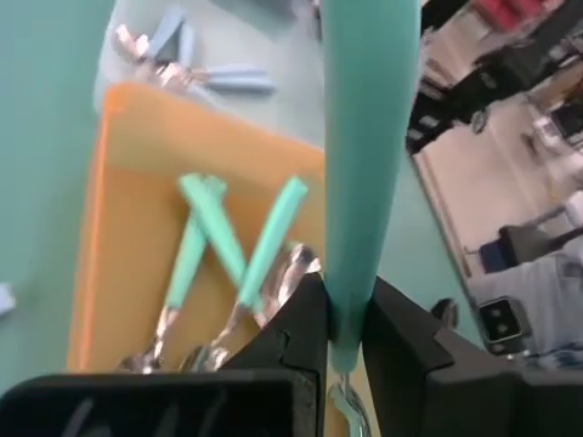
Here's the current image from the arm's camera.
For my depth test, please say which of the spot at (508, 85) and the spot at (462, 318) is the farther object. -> spot at (508, 85)
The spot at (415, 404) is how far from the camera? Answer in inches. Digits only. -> 2.5
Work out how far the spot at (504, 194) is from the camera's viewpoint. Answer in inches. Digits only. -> 118.4
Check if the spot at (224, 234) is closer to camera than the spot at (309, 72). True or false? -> True.
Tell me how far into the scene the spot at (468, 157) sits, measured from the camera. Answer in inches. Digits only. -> 117.0
